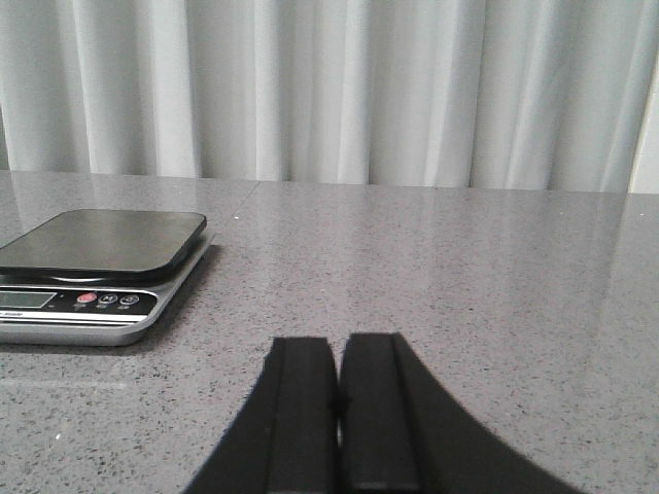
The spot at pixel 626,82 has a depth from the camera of 72.9 cm.
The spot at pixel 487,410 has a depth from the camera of 28.1 cm.
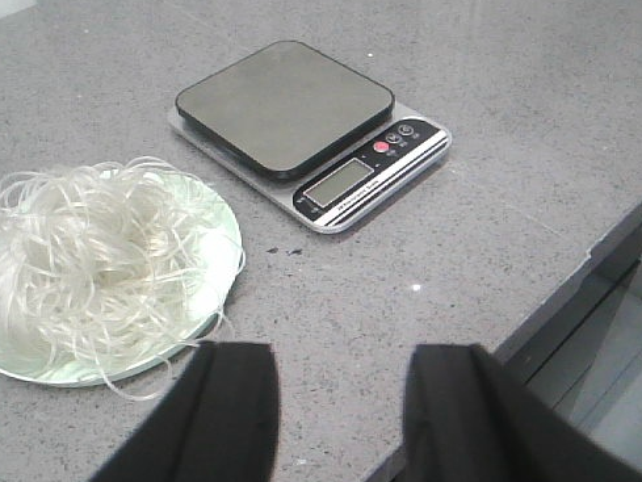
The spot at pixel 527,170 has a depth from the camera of 49.8 cm.
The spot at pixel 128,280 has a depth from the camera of 39.3 cm.
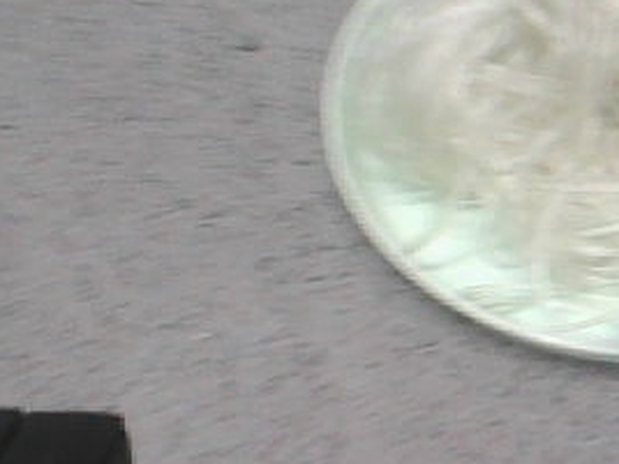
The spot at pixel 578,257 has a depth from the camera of 27.7 cm.
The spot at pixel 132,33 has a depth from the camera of 39.7 cm.
